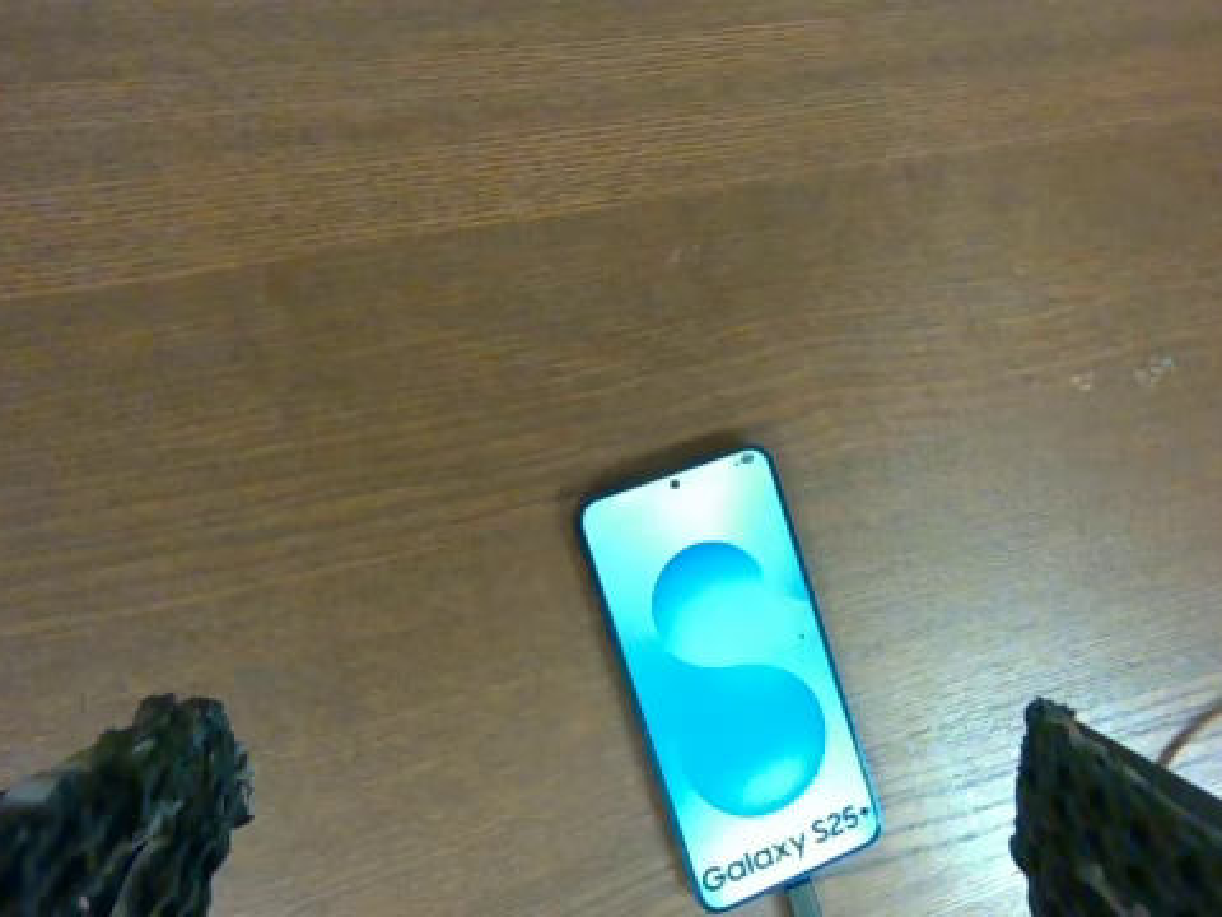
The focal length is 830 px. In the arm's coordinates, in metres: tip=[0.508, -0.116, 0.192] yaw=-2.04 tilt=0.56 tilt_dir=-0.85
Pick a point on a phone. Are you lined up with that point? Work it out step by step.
Phone: at (731, 683)
Where the gripper would land: (511, 587)
Gap right in the image ≈ 0.079 m
Gap up in the image ≈ -0.035 m
Image right, in the arm's axes = (cos(yaw), sin(yaw)) = (cos(-2.04), sin(-2.04)) = (-0.452, -0.892)
Image up, in the arm's axes = (-sin(yaw), cos(yaw)) = (0.892, -0.452)
Move = gap right · image right + gap up · image up = 0.079 · (-0.452, -0.892) + (-0.035) · (0.892, -0.452) = (-0.067, -0.055) m
Goal = tip + move = (0.508, -0.116) + (-0.067, -0.055) = (0.441, -0.171) m
Distance to move = √((-0.067)² + (-0.055)²) = 0.087 m
Lined up (within 0.02 m)? 0.087 ≥ 0.02, so no
